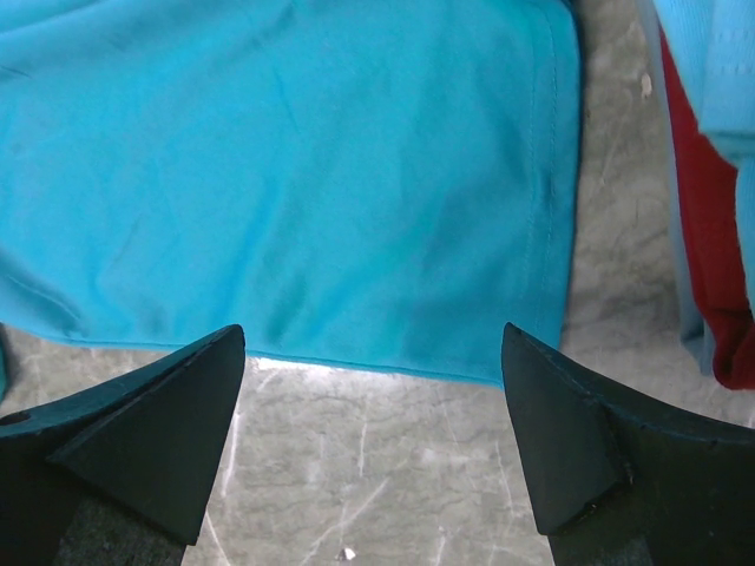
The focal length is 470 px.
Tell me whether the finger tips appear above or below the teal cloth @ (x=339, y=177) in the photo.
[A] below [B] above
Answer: [A]
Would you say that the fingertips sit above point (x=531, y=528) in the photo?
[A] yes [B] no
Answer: [A]
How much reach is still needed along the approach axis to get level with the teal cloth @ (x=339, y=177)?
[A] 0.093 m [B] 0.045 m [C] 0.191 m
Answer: [A]
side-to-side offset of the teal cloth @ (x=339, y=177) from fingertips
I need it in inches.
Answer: left 0.7 in
